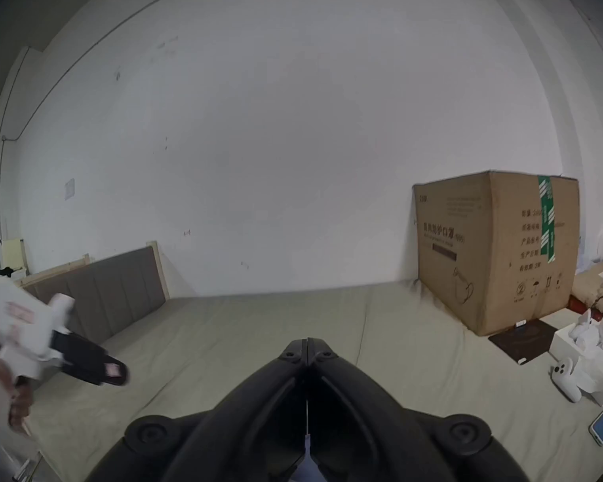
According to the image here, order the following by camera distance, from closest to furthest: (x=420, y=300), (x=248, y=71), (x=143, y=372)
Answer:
(x=143, y=372) → (x=420, y=300) → (x=248, y=71)

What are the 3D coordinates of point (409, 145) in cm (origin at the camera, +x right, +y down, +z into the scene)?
(54.3, -48.8, 99.5)

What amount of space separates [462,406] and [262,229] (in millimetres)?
1080

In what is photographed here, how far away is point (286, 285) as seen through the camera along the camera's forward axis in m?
1.175

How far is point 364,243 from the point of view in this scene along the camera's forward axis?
1.101 m

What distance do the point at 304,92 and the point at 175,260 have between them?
3.954 ft

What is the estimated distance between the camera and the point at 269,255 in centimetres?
116.4

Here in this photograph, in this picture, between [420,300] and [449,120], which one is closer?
[420,300]

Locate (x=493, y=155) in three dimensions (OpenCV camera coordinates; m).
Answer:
(1.075, -0.496, 0.903)

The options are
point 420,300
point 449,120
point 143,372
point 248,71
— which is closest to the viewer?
point 143,372

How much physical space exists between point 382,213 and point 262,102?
0.858 m

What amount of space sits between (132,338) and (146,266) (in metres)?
0.485

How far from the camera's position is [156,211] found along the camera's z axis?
3.953ft

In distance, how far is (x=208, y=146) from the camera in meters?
1.115

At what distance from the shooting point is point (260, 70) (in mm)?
1018

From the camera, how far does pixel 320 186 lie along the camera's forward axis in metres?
1.085

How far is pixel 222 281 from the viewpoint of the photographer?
3.992ft

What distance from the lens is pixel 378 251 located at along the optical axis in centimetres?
109.8

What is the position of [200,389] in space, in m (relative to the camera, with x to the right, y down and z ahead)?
(-0.266, 0.388, 0.466)

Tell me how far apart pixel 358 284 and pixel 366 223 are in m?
0.319

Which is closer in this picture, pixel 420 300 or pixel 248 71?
pixel 420 300

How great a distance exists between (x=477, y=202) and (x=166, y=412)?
1002 mm

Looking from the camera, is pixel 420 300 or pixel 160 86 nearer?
pixel 420 300
